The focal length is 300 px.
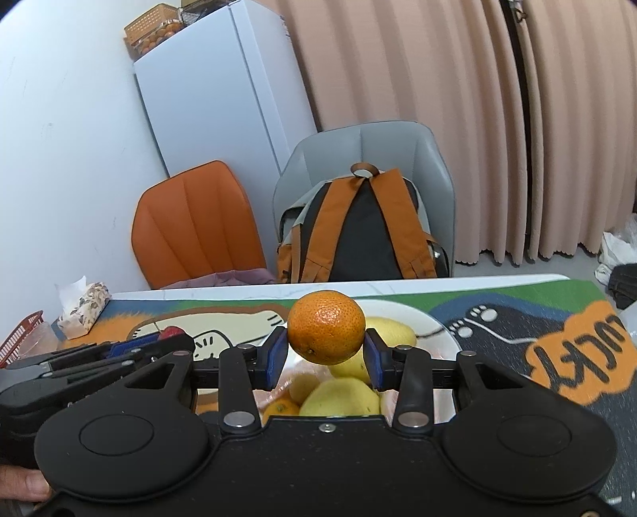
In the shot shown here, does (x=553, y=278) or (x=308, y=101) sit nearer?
(x=553, y=278)

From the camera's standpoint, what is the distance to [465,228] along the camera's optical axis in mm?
1366

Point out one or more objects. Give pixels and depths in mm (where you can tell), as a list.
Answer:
- plate (432, 324): 258 mm
- small mandarin (281, 410)
- tissue pack (82, 304): 475 mm
- red basket (20, 338)

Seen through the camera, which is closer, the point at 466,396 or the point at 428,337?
the point at 466,396

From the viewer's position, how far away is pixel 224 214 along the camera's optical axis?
952 mm

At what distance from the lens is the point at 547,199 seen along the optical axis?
1161 mm

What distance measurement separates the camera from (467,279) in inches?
14.08

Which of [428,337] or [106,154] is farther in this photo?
[106,154]

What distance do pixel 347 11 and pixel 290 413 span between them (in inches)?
55.94

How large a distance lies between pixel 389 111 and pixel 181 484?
138.8cm

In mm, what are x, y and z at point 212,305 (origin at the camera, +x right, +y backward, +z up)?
(-183, -449, -70)

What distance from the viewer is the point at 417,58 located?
100.0cm

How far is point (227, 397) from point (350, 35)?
1.405 metres

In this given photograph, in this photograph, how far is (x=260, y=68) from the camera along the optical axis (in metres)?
0.785

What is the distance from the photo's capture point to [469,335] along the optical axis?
28.1cm

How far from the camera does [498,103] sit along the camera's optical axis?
99.0 cm

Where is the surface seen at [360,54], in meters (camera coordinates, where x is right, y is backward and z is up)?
(0.146, -1.063, 0.906)

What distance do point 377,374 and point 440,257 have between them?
535mm
